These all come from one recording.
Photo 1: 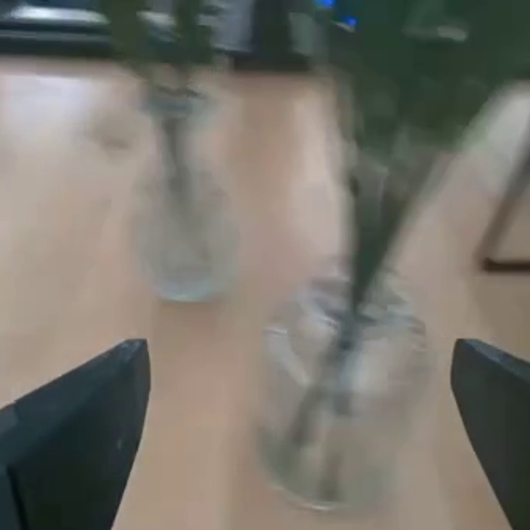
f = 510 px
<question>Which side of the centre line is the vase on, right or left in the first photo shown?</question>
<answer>Left</answer>
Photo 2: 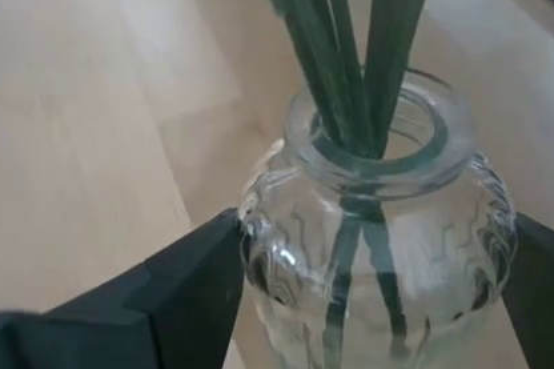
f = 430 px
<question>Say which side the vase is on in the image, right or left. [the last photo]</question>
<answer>Right</answer>
